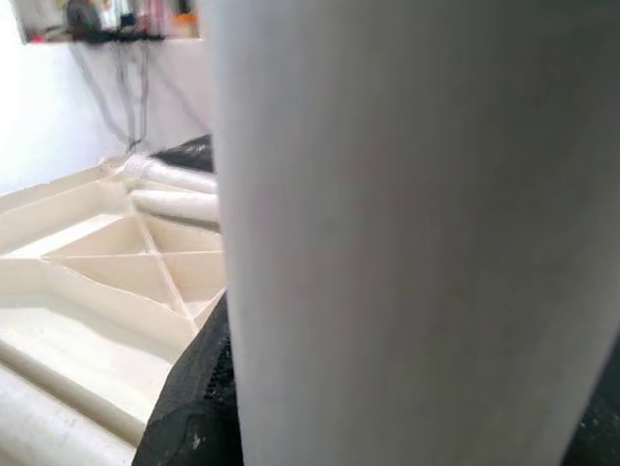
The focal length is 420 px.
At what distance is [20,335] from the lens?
20.8 centimetres

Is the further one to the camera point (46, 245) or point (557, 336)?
point (46, 245)

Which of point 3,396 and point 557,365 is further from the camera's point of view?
point 3,396

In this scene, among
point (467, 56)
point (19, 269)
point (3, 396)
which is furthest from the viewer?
point (19, 269)

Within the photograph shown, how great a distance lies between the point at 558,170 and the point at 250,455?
5.7 cm

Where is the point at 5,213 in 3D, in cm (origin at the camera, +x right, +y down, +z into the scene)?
(-23.8, -1.5, 32.9)

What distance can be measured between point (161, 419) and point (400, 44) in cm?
5.8

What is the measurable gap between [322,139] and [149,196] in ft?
1.084

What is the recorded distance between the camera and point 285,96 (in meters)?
0.048

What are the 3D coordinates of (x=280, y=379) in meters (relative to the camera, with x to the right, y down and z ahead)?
(-0.004, 0.021, 0.059)

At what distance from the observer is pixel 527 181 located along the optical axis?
0.144 ft

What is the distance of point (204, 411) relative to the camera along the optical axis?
0.061 meters

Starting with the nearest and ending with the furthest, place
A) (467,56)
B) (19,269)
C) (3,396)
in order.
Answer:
(467,56), (3,396), (19,269)

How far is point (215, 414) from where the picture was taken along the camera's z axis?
0.061 metres

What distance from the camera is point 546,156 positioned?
0.043 m

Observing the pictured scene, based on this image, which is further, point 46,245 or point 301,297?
point 46,245

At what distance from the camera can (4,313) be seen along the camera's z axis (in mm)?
225

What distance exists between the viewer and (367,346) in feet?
0.173

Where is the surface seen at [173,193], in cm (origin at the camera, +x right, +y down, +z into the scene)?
(-11.4, -3.3, 35.1)

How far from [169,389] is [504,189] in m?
0.054

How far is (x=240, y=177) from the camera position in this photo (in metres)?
0.055

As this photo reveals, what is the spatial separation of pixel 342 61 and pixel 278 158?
0.013m
